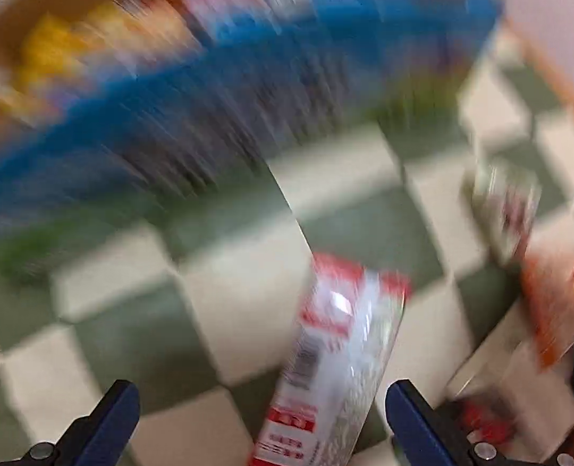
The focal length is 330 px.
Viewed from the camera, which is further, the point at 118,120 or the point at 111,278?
the point at 111,278

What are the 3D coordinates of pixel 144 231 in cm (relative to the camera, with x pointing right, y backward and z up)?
(-8.1, -17.5, 0.3)

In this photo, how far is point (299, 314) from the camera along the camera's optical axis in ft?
0.536

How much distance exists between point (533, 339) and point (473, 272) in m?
0.062

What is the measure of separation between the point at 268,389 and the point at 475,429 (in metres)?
0.130

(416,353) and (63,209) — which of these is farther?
(416,353)

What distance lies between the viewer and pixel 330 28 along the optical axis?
9.6 centimetres

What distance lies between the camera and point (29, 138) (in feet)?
0.247

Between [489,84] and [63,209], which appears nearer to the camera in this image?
[63,209]

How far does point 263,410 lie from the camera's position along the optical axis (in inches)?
5.91

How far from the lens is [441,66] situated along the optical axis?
0.137m

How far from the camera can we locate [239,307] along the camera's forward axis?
166mm

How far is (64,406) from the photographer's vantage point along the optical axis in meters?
0.145

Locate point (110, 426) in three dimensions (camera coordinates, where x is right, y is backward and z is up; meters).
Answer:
(-0.050, -0.070, -0.053)

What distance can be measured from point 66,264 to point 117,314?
0.045m

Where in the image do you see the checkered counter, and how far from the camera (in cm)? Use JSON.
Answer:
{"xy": [174, 322], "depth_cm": 16.3}

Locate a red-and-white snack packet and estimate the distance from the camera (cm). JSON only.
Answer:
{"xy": [330, 378], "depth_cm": 15.2}

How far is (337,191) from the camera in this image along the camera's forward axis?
18.1 cm

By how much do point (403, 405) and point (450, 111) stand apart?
18.3 centimetres
